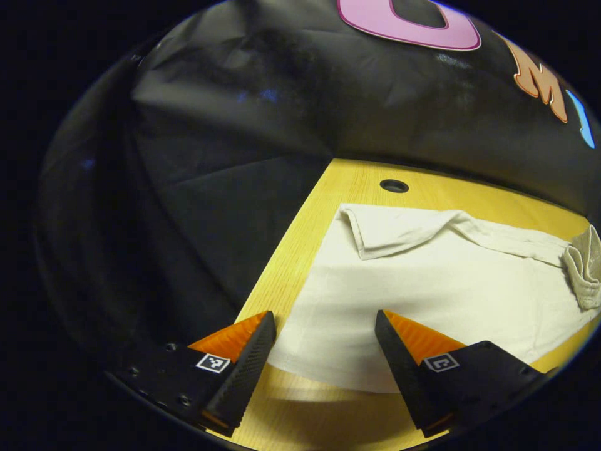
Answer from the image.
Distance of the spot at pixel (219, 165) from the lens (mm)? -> 383mm
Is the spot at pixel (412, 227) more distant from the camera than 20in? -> No
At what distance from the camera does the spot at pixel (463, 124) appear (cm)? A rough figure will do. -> 26cm
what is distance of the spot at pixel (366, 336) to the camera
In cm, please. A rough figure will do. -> 13cm
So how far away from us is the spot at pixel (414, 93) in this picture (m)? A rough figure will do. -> 0.26m
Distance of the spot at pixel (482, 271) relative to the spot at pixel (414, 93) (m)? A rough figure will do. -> 0.37m
